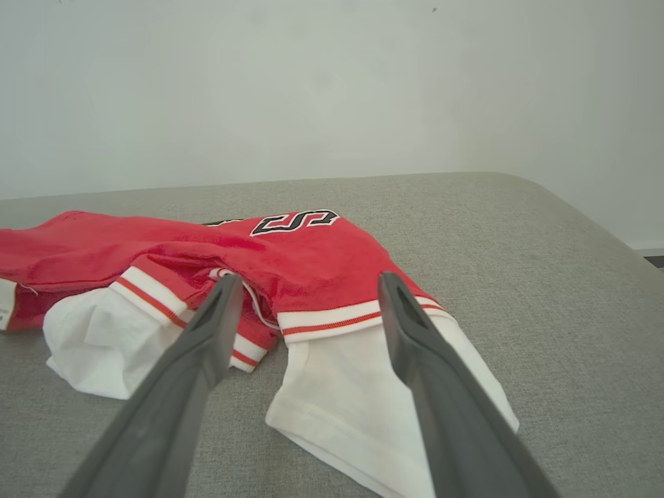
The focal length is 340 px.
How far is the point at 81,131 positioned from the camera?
0.577m

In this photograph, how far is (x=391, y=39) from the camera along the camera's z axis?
0.544 m

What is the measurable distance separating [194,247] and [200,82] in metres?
0.466

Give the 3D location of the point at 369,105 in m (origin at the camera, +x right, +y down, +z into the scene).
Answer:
(0.066, -0.254, 0.599)

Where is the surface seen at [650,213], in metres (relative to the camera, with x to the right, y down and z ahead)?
(0.739, -0.083, 0.782)

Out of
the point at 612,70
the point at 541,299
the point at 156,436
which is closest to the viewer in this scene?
the point at 156,436

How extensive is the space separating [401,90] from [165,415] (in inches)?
24.73

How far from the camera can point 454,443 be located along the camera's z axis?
6.1 centimetres

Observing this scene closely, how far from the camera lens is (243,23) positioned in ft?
1.686

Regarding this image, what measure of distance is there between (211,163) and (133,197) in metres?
0.226

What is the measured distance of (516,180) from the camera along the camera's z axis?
51.5cm

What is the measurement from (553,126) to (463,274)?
54.0 centimetres

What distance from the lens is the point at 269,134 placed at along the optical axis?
61.1cm

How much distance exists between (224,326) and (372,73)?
58.4 centimetres

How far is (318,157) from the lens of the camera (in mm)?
643

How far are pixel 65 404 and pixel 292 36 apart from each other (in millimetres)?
556

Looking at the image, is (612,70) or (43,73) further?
(612,70)

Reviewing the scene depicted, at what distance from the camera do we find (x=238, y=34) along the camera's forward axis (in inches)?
20.53

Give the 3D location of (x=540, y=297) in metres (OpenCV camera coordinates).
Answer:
(0.165, 0.039, 0.272)

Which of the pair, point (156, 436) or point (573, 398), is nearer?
point (156, 436)

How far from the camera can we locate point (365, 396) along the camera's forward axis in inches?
7.35

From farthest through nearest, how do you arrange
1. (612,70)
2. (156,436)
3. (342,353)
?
1. (612,70)
2. (342,353)
3. (156,436)

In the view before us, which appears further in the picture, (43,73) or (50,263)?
(43,73)
